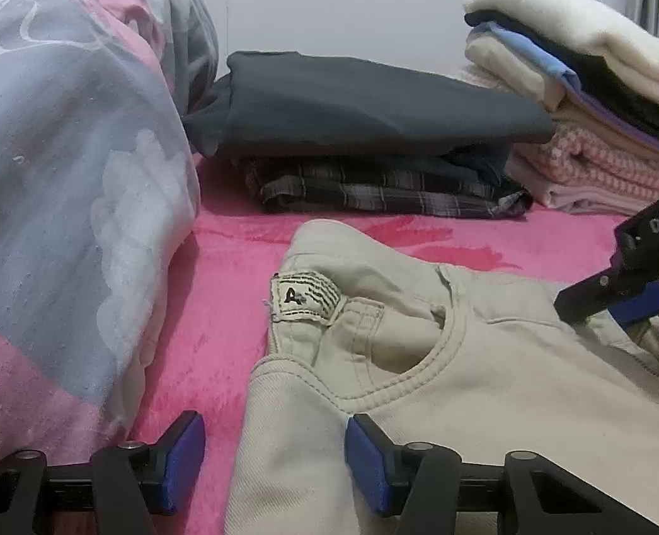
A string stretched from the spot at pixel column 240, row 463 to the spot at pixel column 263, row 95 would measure twenty-five centimetres.
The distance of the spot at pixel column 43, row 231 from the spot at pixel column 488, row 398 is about sixteen centimetres.
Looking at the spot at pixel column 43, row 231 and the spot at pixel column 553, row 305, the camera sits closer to the spot at pixel column 43, row 231.
